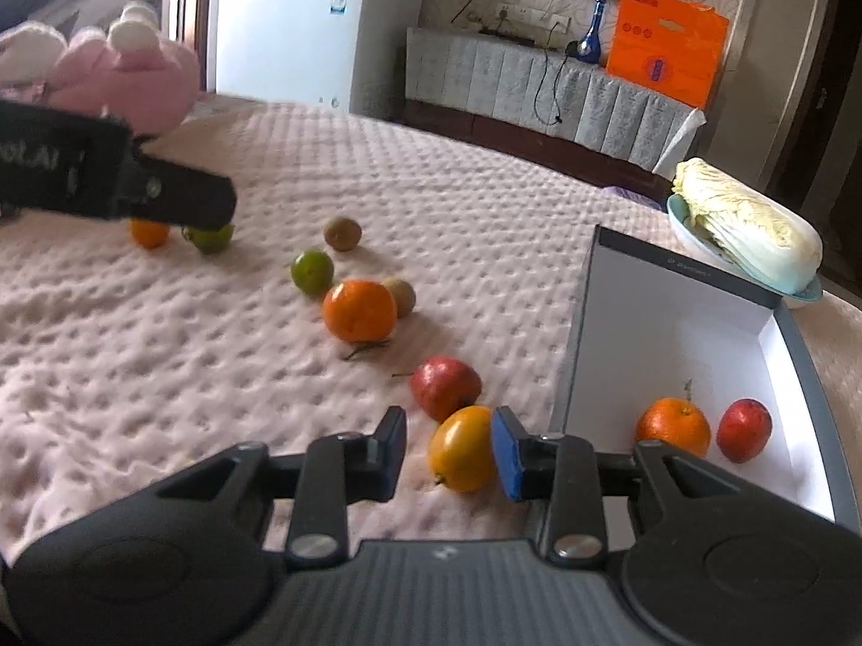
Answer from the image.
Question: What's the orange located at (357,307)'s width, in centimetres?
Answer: 3.9 centimetres

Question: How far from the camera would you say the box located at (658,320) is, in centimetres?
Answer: 30.1 centimetres

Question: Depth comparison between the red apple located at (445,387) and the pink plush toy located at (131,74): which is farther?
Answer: The pink plush toy

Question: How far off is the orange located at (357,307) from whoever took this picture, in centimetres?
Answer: 22.2 centimetres

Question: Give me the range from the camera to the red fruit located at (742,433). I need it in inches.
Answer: 7.7 inches

